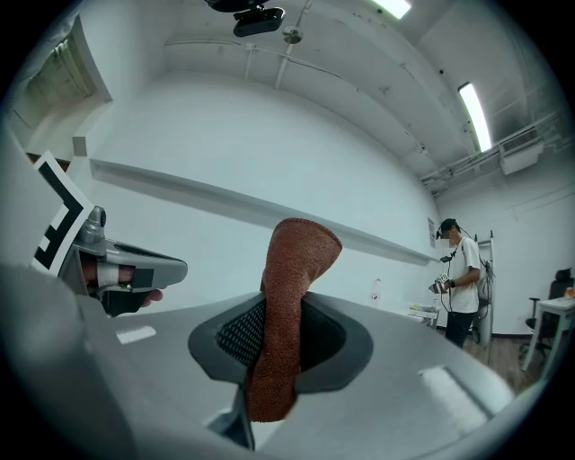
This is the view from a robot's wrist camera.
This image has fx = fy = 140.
Operator: Depth of the spot at <333, 219> from the viewer?
A. 106 cm
B. 49 cm
Robot: A
Operator: Can you tell how far the spot at <230, 179> is from the camera?
A. 88 cm
B. 187 cm
Robot: A
Operator: From this vantage point, how far off is the spot at <361, 234>?
A. 199 cm
B. 123 cm
C. 76 cm
D. 47 cm
Robot: B
Operator: How far is the spot at <333, 219> to the spot at <259, 236>?
A. 60 cm
B. 119 cm
C. 30 cm
Robot: A
Operator: The spot at <259, 236> or the spot at <314, 149>, which one's closer?
A. the spot at <314, 149>
B. the spot at <259, 236>
Robot: B
